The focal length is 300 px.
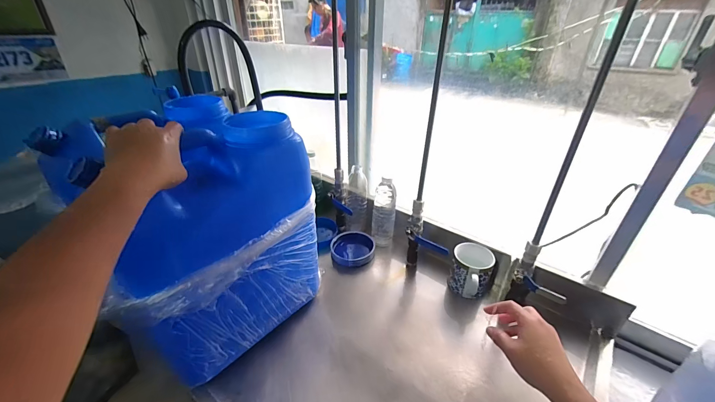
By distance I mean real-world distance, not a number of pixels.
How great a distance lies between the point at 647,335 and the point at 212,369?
0.85 meters

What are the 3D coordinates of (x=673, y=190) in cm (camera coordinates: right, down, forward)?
(54.3, -1.8, 52.5)

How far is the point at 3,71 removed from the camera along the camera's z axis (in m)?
0.92

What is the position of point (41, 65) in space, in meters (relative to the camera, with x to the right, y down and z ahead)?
(-1.003, -0.430, 0.968)

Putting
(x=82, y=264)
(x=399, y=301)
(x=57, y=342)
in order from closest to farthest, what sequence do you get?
1. (x=57, y=342)
2. (x=82, y=264)
3. (x=399, y=301)

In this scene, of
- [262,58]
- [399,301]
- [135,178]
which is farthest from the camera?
[262,58]

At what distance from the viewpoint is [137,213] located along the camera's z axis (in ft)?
0.98

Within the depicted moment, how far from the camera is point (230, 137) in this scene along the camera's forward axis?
0.50 m

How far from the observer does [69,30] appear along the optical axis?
0.98 m

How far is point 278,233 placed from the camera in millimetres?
499

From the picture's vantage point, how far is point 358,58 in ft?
2.76

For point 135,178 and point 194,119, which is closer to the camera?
point 135,178

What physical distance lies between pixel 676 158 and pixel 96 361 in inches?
74.49

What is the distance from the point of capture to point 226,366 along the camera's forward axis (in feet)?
1.84

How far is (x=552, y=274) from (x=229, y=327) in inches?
25.97

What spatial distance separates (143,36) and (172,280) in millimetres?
1070

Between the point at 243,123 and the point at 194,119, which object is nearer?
the point at 243,123

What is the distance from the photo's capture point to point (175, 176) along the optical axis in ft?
1.17

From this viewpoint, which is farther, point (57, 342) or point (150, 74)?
point (150, 74)

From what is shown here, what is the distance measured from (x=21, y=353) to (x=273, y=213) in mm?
332

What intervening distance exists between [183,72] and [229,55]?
0.58 metres

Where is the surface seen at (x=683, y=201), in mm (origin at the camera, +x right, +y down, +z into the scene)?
(556, 1, 520)

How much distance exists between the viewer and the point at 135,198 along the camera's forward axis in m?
0.30
